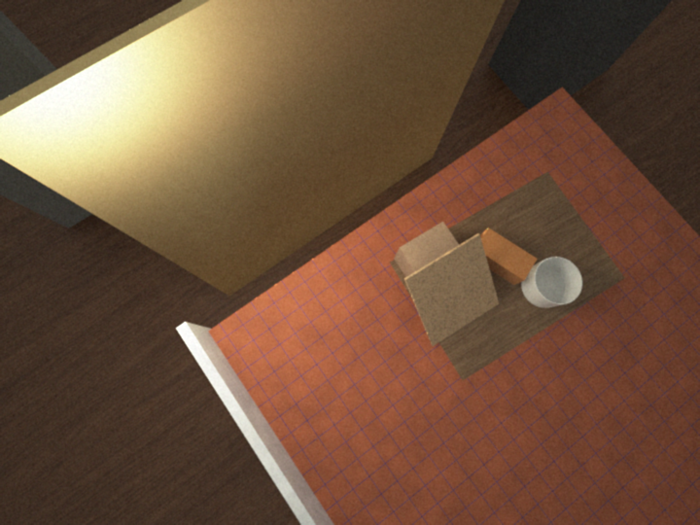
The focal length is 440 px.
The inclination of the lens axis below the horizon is 77 degrees.
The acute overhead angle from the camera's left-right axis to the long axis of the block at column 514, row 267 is 34 degrees.
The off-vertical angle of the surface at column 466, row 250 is 49 degrees.
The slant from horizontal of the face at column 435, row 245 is 0 degrees.
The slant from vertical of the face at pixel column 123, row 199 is 0 degrees.
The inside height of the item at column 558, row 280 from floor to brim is 2.7 in.
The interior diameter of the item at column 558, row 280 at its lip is 3.9 in.
